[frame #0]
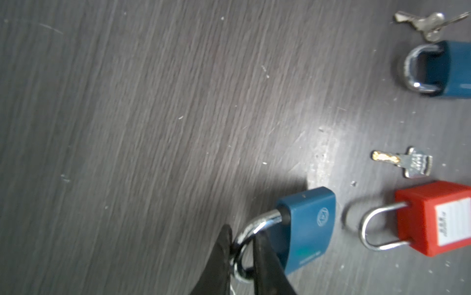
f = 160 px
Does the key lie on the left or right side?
Right
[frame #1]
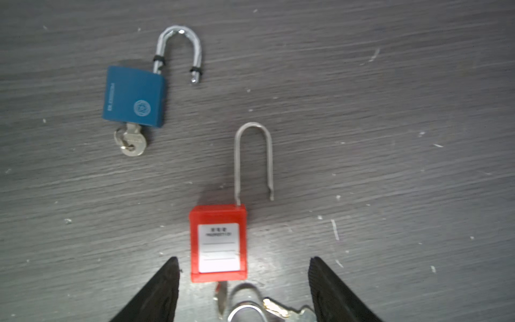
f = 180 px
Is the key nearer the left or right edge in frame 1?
Left
